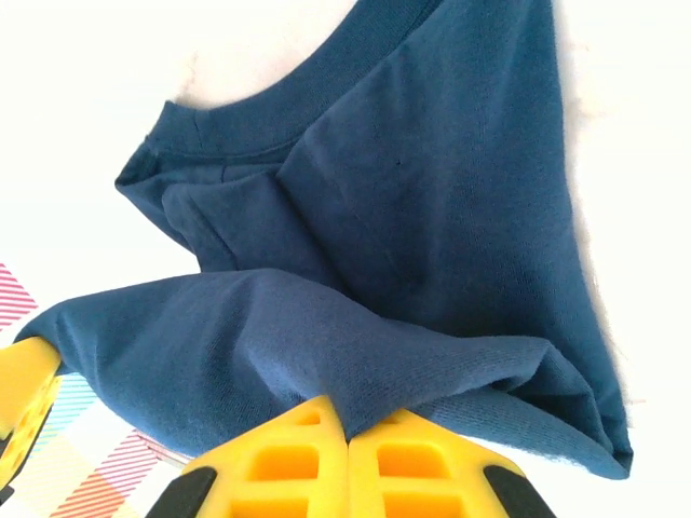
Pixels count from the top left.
What's the spatial distance between the cloth at [325, 336] and point [75, 203] in centimeters?
31.3
How far from the camera would you say the cloth at [325, 336] is in centimeters?
10.1
Pick the nearer of point [149, 134] and point [412, 139].
point [412, 139]
Estimate depth: point [75, 203]. I need it in centimeters.
33.0
closer to camera: point [267, 253] or point [666, 53]?
point [666, 53]
